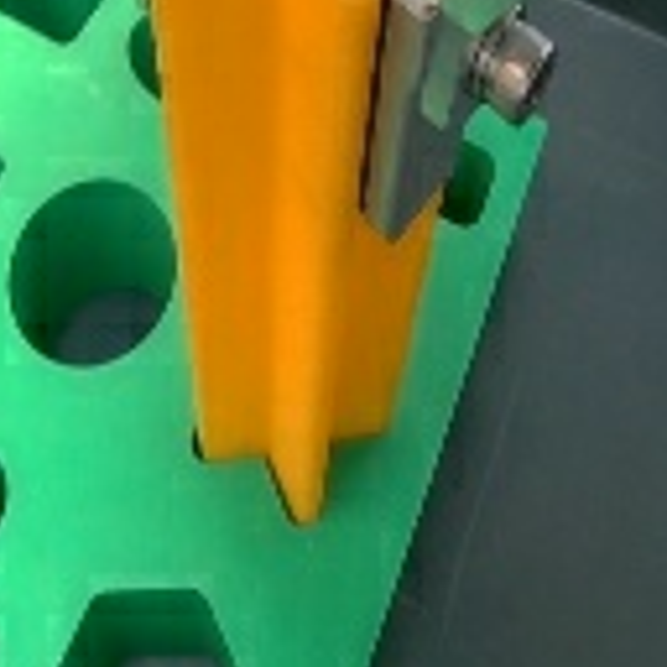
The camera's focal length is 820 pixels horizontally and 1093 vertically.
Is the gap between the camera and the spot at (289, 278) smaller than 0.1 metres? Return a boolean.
false
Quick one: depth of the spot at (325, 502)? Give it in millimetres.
230
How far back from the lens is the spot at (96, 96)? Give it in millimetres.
277
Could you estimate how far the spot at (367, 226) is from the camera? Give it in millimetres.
153
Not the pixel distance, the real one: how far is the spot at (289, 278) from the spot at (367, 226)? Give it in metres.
0.022
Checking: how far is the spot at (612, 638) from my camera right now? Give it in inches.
10.8
